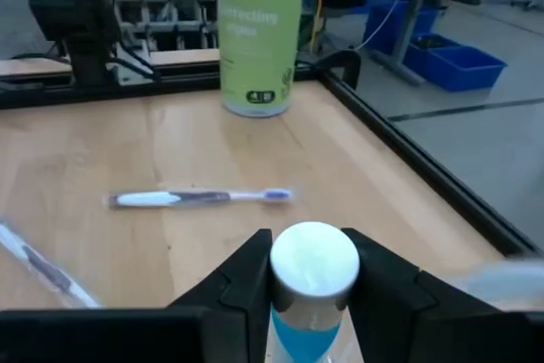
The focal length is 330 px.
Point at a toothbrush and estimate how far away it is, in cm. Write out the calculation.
Location: (148, 199)
Opposite edges: (108, 200), (291, 196)
Span in pixels = √((291 − 108)² + (200 − 196)²) = 183 px
Physical span ≈ 18.6 cm
Depth = focal length × physical span / span in pixels = 330 × 18.6 / 183 = 33.5 cm
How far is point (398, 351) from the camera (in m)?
0.064
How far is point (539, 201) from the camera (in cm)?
171.0
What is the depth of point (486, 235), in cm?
32.6
